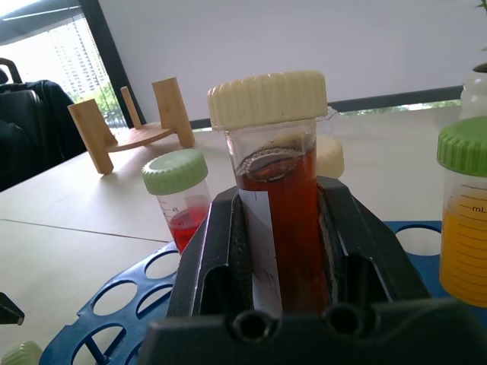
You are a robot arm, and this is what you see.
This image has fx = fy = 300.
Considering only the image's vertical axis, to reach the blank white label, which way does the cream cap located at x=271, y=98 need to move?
down
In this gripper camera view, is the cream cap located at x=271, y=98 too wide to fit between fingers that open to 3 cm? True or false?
false
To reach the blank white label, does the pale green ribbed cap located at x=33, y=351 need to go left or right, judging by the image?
right
